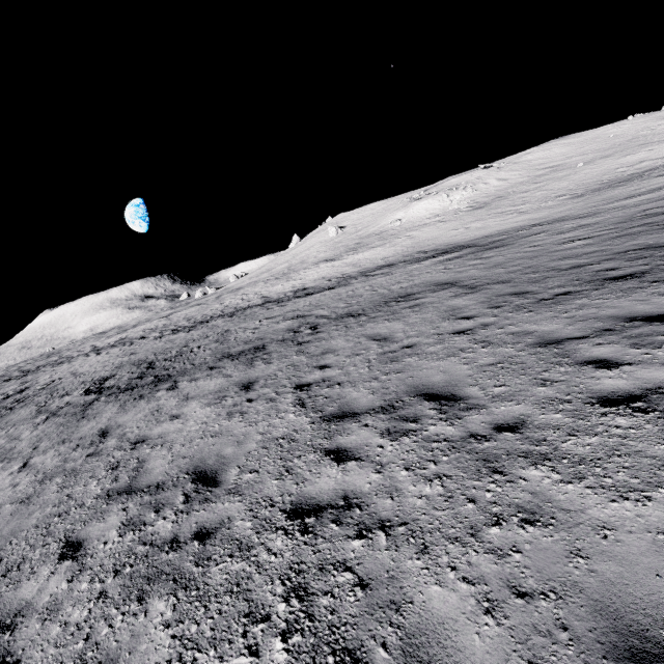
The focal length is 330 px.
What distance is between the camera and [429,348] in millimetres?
7789

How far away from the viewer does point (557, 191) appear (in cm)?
3350

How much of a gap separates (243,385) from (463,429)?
6607mm

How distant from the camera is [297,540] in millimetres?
3656

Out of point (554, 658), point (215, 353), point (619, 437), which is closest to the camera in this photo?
point (554, 658)

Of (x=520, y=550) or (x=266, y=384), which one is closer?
(x=520, y=550)

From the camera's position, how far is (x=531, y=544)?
2822 millimetres

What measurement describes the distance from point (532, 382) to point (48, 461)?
11386 mm

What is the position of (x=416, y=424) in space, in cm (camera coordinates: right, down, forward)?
(128, 140, 501)

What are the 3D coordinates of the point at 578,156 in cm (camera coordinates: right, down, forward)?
(3317, -2367, 4469)

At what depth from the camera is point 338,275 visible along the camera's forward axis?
1271 inches

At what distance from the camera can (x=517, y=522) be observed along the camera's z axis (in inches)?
120

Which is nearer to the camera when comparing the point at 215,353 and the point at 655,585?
the point at 655,585

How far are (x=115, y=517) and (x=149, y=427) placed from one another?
145 inches

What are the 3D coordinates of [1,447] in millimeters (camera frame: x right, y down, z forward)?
(-11376, 3983, 11430)

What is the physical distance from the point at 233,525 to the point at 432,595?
256 centimetres

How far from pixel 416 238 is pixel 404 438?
3581 cm

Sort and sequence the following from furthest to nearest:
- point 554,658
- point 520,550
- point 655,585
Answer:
point 520,550
point 655,585
point 554,658

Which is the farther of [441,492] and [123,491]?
[123,491]

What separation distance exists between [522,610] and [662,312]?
611 cm

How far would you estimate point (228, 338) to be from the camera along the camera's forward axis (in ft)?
59.2

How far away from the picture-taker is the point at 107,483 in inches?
252

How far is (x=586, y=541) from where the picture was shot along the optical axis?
2707 mm
